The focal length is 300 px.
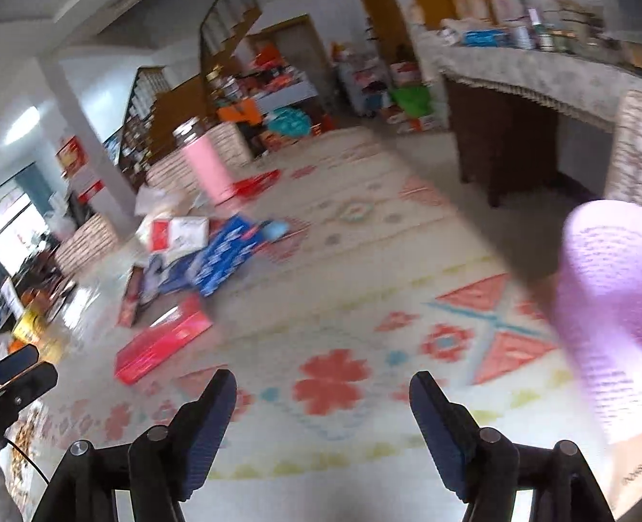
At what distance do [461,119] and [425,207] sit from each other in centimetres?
146.4

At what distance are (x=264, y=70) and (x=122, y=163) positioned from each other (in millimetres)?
2006

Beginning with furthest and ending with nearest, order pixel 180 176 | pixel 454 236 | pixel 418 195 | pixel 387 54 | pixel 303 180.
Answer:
pixel 387 54, pixel 180 176, pixel 303 180, pixel 418 195, pixel 454 236

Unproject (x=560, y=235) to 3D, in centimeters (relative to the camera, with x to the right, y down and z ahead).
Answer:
(118.6, -17.0, 110.6)

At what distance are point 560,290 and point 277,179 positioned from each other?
49.4 centimetres

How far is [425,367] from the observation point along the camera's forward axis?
176 mm

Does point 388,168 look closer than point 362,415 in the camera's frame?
No

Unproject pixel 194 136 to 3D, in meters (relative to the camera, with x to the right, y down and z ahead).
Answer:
(-0.242, -0.246, 0.497)

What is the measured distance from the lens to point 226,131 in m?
0.952

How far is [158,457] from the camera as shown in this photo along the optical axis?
5.6 cm

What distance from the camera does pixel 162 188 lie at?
1.022m

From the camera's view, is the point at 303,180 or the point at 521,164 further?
the point at 521,164

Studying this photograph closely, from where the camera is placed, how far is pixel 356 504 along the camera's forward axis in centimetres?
12.2

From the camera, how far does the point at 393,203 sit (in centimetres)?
33.9

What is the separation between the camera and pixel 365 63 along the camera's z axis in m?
3.274

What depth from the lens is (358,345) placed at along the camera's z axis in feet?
0.686

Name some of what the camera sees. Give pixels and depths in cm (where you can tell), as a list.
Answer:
- red-and-white carton [179,233]: 34.6 cm
- pink flask [205,166]: 52.8 cm
- patterned cover [543,75]
- purple mesh basket [635,300]
- long red box [162,343]: 27.0 cm

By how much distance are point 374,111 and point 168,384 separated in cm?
405.6
